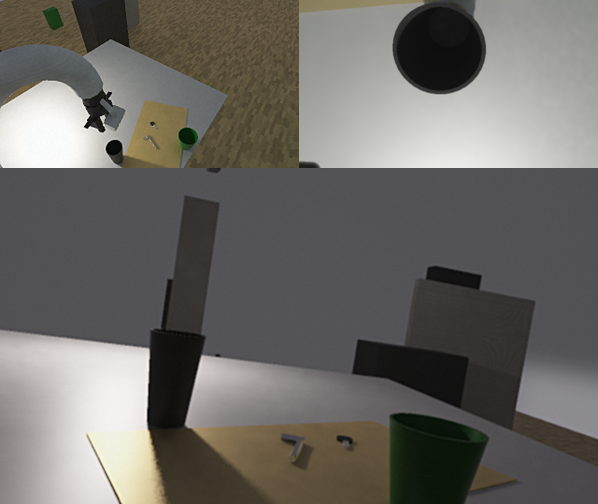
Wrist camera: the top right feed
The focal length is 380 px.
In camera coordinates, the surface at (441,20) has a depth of 37.8 centimeters.
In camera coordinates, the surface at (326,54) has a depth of 40.3 centimeters.
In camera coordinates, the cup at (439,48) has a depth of 37.6 centimeters.
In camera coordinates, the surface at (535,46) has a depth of 38.6 centimeters.
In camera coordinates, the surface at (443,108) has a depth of 41.2 centimeters.
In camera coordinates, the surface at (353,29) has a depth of 39.3 centimeters.
